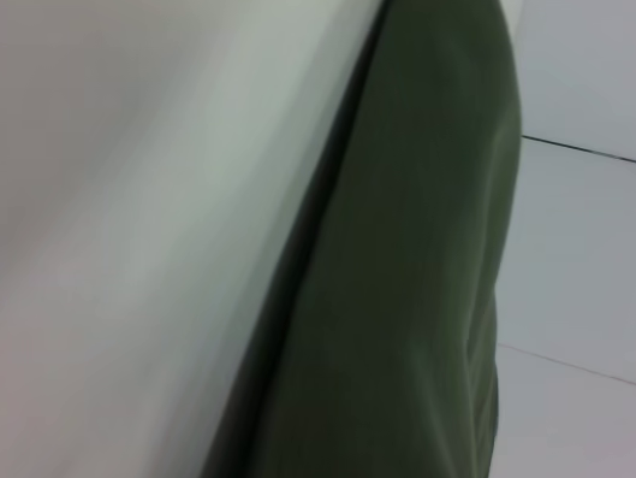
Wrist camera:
* **depth diff the spot at pixel (x=574, y=324) - the spot at pixel (x=84, y=314):** 34.3 in
* **camera depth of the spot at pixel (x=572, y=257):** 41.3 in
* **deeper of the spot at pixel (x=592, y=240) and the spot at pixel (x=55, y=281):** the spot at pixel (x=592, y=240)
* **depth of the spot at pixel (x=135, y=220):** 4.4 in
